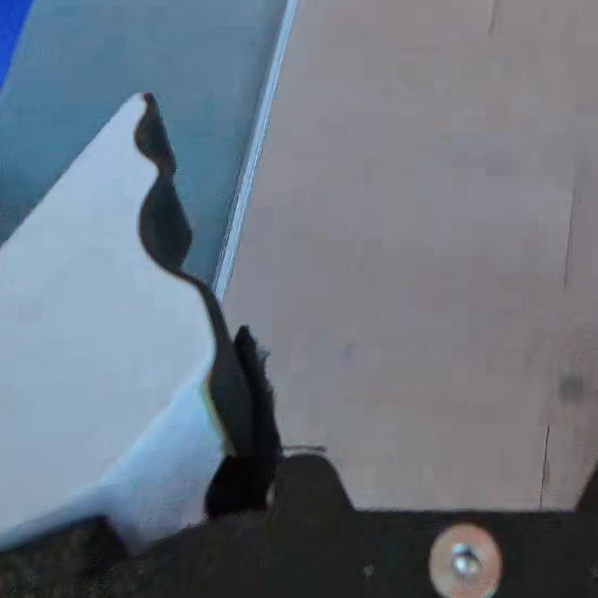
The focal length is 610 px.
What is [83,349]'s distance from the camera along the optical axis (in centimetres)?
8.4

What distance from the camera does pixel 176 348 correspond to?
81 millimetres

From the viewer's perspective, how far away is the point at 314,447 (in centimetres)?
89.2

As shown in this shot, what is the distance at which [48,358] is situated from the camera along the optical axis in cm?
8.4
